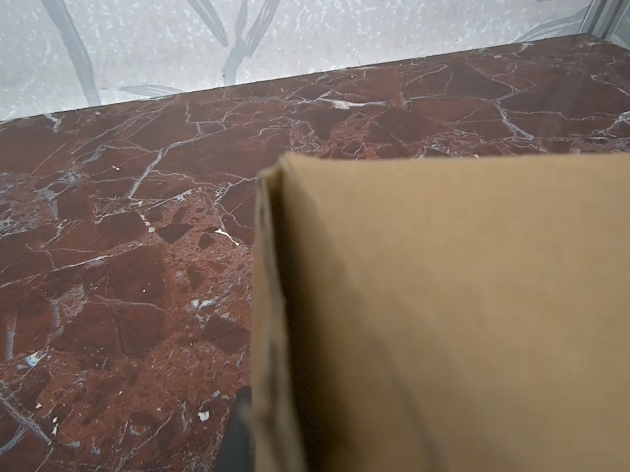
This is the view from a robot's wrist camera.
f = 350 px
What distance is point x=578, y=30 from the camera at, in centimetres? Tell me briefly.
Point x=578, y=30 has a depth from the camera of 63.6 cm.
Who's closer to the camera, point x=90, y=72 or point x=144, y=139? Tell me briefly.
In the comparison between point x=90, y=72 and point x=144, y=139, the closer to the camera is point x=144, y=139.
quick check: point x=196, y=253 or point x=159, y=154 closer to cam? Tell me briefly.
Looking at point x=196, y=253 and point x=159, y=154, what sits nearer the lens is point x=196, y=253.
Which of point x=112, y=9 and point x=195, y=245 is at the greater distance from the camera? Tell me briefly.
Seen from the camera, of point x=112, y=9 and point x=195, y=245 the further one is point x=112, y=9.
